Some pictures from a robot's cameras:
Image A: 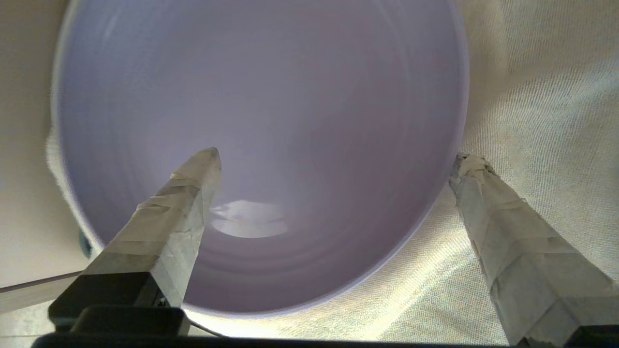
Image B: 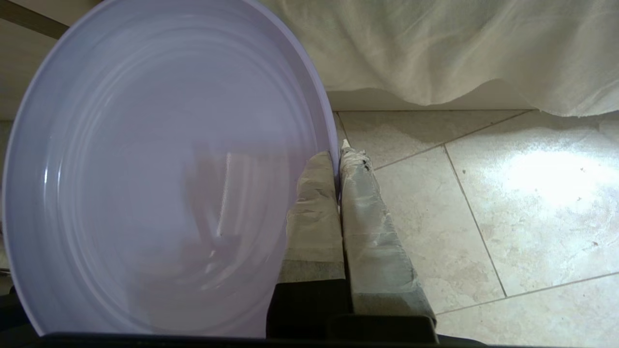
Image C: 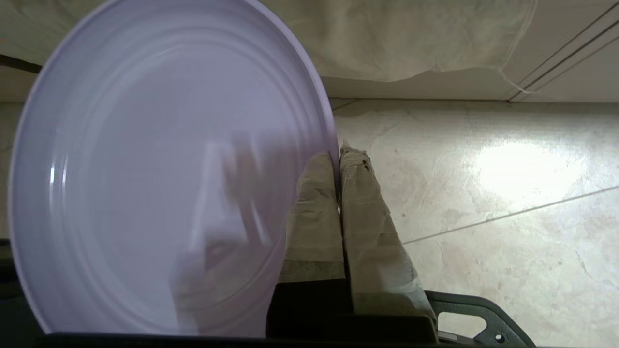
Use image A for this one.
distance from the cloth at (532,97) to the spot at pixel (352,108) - 6.9cm.
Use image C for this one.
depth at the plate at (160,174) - 18.1cm.
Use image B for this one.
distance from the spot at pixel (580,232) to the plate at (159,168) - 70.8cm.
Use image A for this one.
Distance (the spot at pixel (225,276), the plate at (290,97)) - 9.1cm.
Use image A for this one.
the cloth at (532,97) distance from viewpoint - 11.1cm.
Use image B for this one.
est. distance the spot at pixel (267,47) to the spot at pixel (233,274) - 11.8cm.
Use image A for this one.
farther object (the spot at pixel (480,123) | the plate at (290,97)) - The plate at (290,97).
